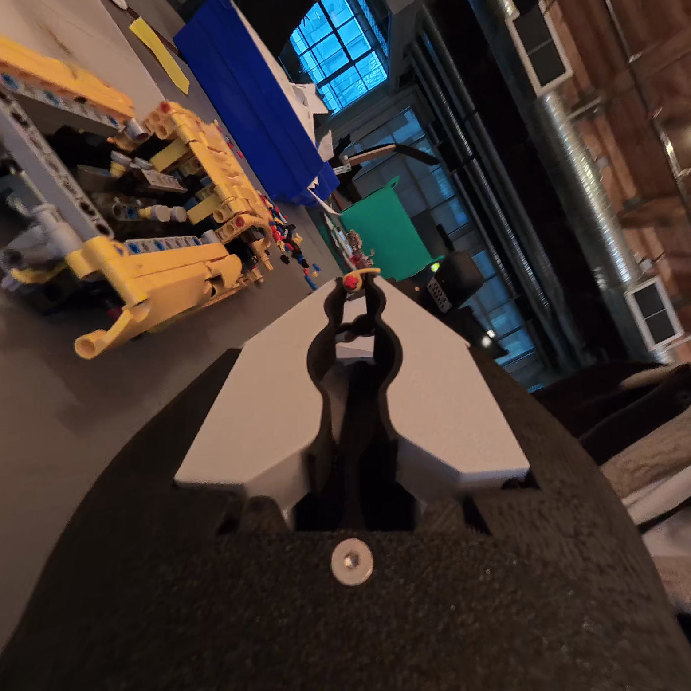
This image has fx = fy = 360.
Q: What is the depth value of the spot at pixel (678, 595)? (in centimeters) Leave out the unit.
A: 20.0
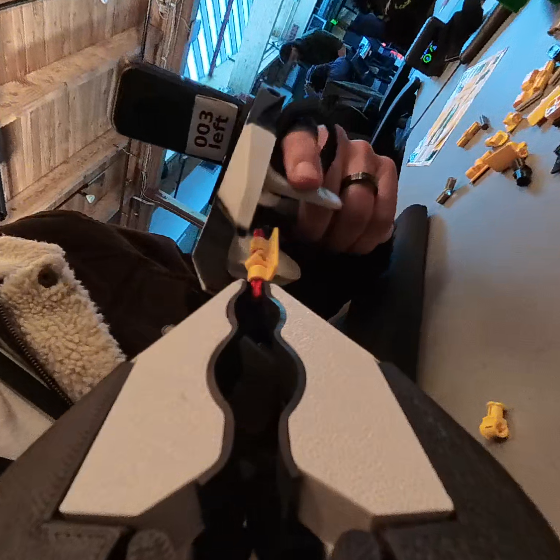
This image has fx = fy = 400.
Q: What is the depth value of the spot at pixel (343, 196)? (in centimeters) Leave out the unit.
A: 25.4
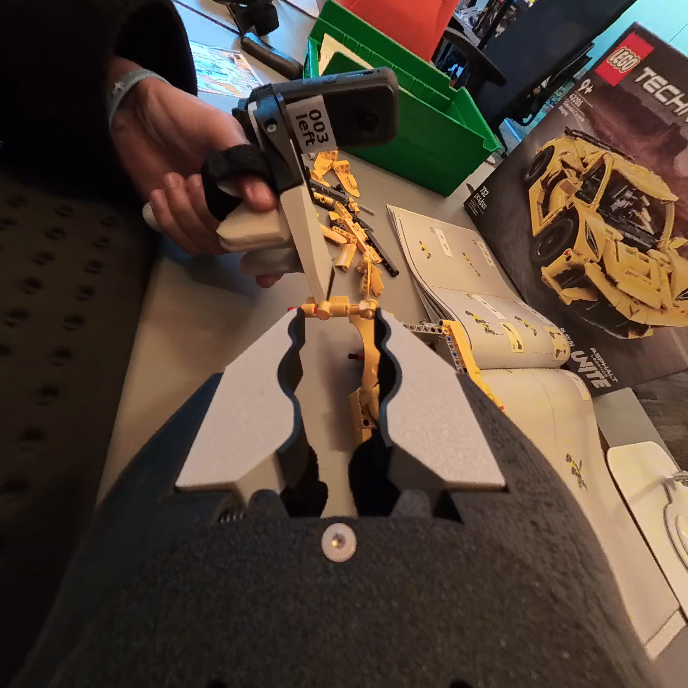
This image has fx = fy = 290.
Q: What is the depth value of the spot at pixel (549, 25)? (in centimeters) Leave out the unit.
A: 96.6
